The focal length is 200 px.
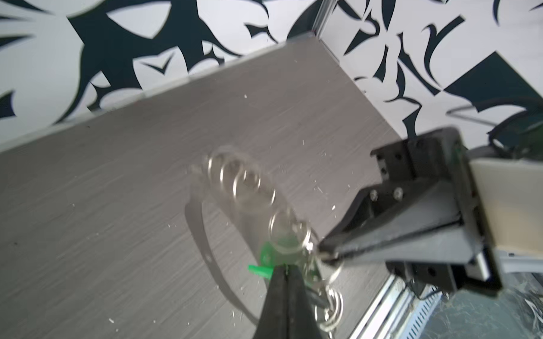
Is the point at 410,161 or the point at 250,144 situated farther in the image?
the point at 250,144

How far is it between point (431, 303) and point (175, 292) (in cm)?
60.7

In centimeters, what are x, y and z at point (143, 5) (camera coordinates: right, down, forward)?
(-25.0, -30.2, 40.6)

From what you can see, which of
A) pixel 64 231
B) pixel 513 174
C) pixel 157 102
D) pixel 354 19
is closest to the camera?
pixel 513 174

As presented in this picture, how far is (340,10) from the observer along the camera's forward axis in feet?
2.29

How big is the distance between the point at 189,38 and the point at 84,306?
55.9 centimetres

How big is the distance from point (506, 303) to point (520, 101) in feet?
1.72

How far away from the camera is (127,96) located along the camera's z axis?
0.53m

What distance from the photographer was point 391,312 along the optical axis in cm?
47.4

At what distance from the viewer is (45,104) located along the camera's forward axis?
17.41 inches

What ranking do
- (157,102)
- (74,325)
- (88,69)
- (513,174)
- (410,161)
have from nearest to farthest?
(513,174) < (410,161) < (74,325) < (88,69) < (157,102)

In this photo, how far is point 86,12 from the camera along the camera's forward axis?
367 millimetres

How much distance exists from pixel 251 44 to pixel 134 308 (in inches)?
27.36

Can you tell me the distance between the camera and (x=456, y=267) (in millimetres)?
128

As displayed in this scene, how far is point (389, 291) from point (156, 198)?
0.59m

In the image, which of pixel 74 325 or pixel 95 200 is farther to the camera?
pixel 95 200

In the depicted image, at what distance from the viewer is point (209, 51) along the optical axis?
0.58m

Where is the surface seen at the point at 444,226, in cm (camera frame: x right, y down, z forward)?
(9.7, 3.0, 10.7)

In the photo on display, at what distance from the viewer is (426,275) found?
0.461 ft

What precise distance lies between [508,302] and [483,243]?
760 millimetres

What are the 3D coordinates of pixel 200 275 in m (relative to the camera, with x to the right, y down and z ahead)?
(-0.142, 0.199, 0.424)

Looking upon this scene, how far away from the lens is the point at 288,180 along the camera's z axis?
53.4cm

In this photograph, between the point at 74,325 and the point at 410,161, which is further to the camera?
the point at 74,325
